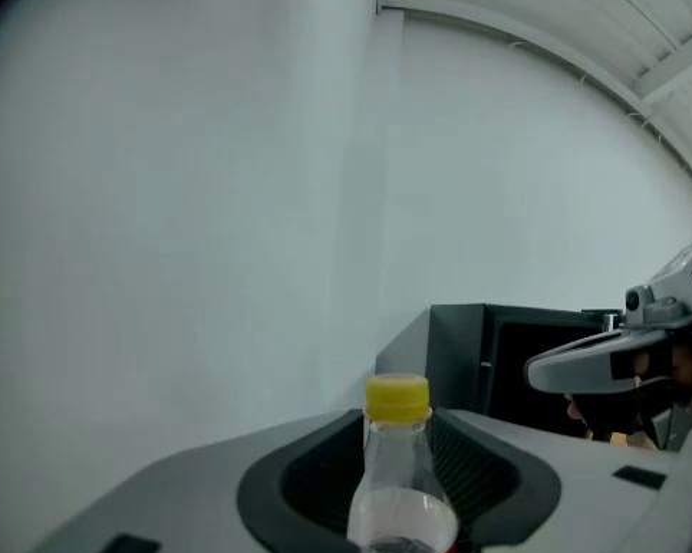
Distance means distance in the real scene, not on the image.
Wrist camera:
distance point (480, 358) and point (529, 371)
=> About 23.9 cm.
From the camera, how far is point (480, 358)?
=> About 31.1 cm.
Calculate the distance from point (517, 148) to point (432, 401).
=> About 107.2 cm.
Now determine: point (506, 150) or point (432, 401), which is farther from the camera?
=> Point (506, 150).
